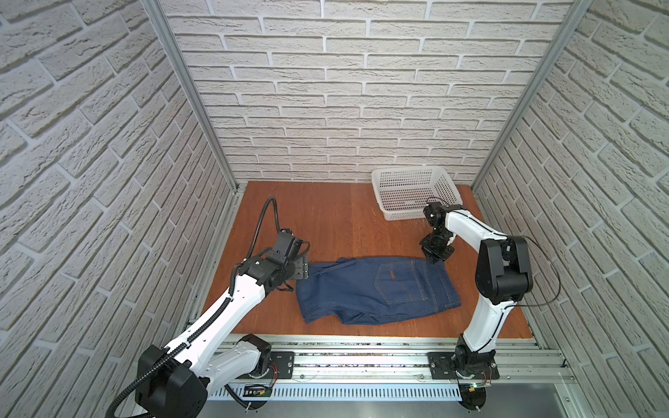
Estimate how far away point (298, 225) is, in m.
1.093
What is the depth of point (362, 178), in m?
1.261
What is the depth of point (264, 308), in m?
0.864
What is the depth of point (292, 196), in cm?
121.1
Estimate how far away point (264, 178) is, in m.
1.253
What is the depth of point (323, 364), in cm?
76.9
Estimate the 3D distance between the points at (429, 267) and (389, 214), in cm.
26.3
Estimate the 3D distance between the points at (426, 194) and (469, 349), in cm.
72.0
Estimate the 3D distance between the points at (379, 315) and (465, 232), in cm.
39.2
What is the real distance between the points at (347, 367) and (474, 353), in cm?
36.2
